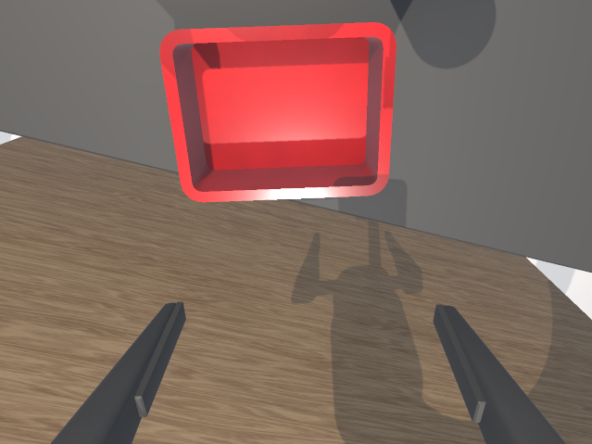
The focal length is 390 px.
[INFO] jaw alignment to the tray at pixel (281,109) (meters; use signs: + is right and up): -0.021, 0.038
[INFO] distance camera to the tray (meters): 0.281
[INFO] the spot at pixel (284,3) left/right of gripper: left
